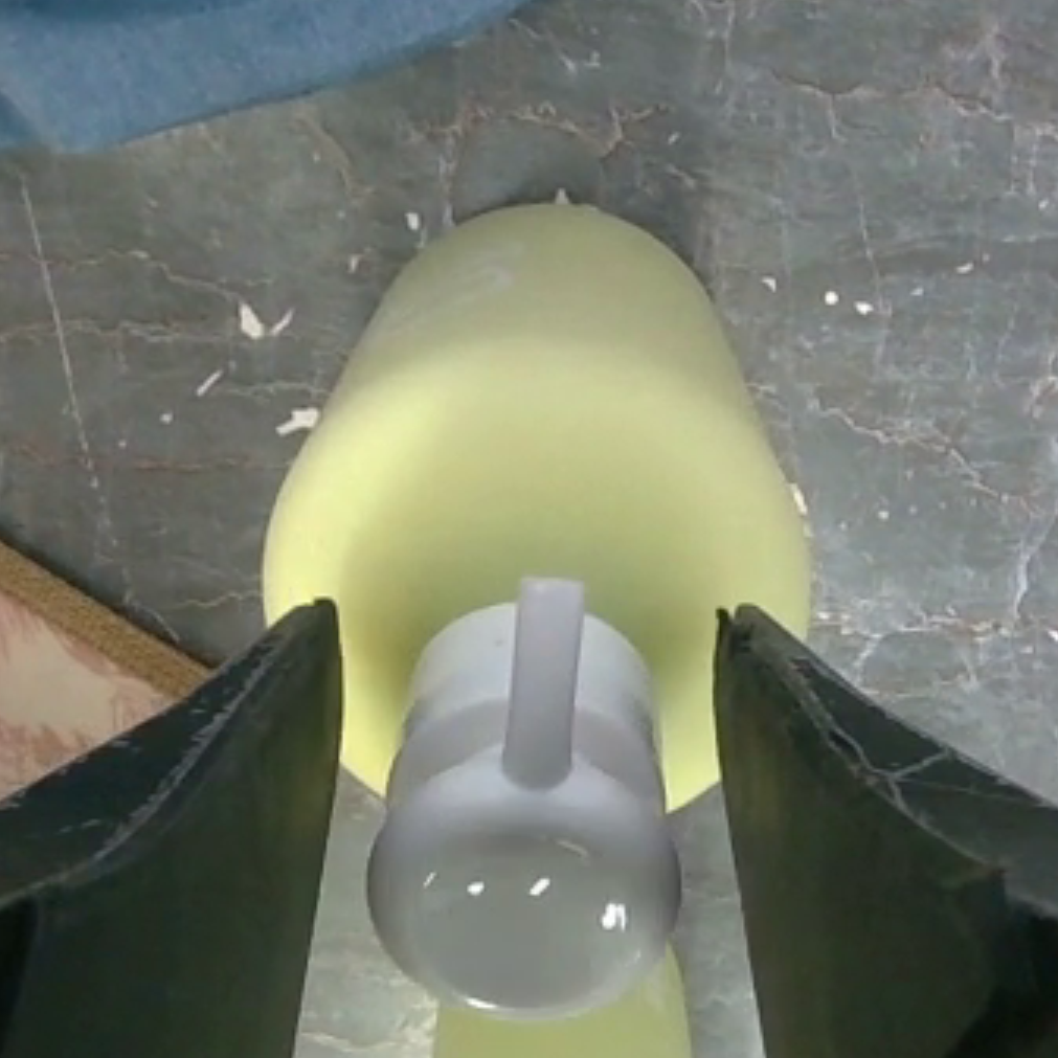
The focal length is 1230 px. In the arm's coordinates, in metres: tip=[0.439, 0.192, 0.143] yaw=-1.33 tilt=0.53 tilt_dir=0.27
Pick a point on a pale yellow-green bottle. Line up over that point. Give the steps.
Pale yellow-green bottle: pixel (544, 412)
Where the gripper would land: (524, 647)
Gap right in the picture ≈ 0.003 m
Gap up in the picture ≈ 0.027 m
Picture right, in the arm's axes = (cos(yaw), sin(yaw)) = (cos(-1.33), sin(-1.33)) = (0.238, -0.971)
Picture up, in the arm's axes = (-sin(yaw), cos(yaw)) = (0.971, 0.238)
Move = gap right × picture right + gap up × picture up = 0.003 × (0.238, -0.971) + 0.027 × (0.971, 0.238) = (0.027, 0.004) m
Target = tip + move = (0.439, 0.192) + (0.027, 0.004) = (0.466, 0.196) m
Distance to move = √(0.027² + 0.004²) = 0.027 m
Lined up already (within 0.02 m)? 0.027 ≥ 0.02, so no
